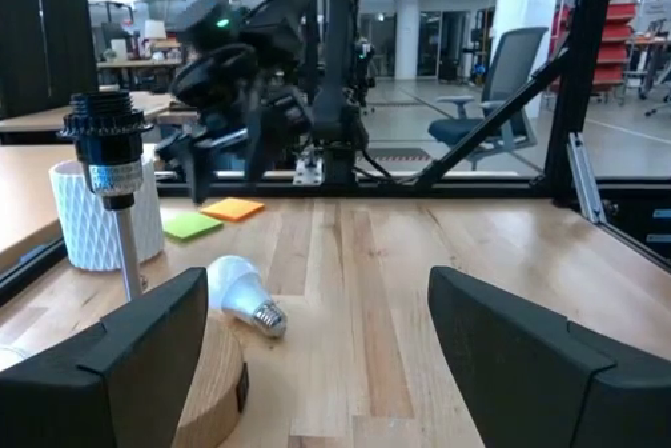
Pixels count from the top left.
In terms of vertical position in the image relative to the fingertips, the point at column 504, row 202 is further up.
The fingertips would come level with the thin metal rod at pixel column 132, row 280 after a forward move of 15.8 cm.
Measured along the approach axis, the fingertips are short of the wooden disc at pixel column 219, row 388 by 13.4 cm.
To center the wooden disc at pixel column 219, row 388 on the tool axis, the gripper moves 5.5 cm left and 15.4 cm down.
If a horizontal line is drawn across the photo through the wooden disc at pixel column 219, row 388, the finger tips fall above it.
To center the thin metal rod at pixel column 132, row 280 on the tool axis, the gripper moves 11.3 cm left and 8.6 cm down.
